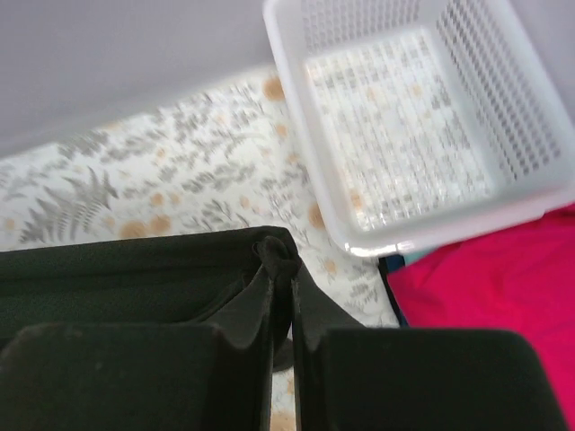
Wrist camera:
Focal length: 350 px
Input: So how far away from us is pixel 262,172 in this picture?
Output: Depth: 19 inches.
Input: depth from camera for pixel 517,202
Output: About 14 inches from the camera.
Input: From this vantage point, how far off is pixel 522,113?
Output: About 15 inches.
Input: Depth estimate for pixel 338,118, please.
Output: Roughly 19 inches.
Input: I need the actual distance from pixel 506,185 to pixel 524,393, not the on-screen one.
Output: Around 19 inches.
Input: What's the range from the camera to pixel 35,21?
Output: It's 15 inches away.
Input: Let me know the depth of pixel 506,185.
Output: About 17 inches.
